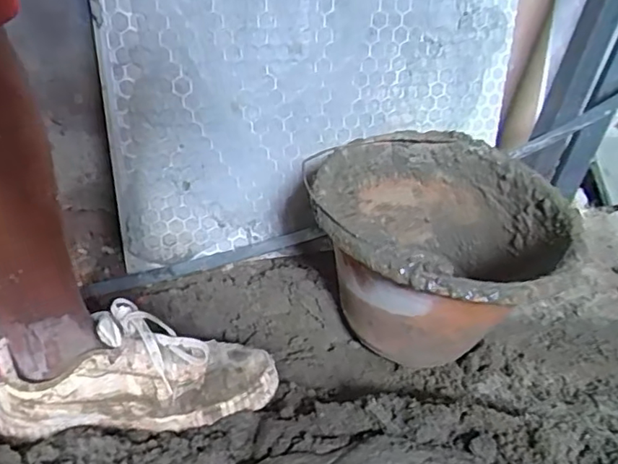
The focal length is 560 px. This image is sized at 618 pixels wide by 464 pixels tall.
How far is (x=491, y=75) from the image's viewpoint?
742 mm

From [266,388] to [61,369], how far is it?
17.5 cm

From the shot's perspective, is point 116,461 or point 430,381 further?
point 430,381

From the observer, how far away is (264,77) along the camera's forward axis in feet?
2.122

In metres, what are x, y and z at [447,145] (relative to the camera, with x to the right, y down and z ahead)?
(0.151, -0.094, 0.614)

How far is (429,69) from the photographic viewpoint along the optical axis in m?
0.702

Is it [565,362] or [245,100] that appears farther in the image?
[245,100]

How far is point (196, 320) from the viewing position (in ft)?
2.046

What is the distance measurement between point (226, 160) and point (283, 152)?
0.073 meters

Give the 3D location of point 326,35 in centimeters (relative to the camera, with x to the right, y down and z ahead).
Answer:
(2.0, -22.5, 64.6)

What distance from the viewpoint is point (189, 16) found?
598mm

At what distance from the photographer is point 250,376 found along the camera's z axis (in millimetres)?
507

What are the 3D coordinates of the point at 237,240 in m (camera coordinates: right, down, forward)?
(-0.092, 0.011, 0.726)

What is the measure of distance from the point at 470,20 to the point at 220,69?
316mm

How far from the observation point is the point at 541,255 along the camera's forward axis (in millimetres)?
543

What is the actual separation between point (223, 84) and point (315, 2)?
5.39 inches

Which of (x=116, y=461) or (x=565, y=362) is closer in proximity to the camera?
(x=116, y=461)

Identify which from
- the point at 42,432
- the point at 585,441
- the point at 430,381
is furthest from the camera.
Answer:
the point at 430,381

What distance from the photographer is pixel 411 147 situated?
0.624 m

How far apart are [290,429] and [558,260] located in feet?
0.903

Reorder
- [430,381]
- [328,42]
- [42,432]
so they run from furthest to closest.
1. [328,42]
2. [430,381]
3. [42,432]

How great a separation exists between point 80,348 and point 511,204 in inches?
17.95

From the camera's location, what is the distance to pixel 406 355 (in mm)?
580
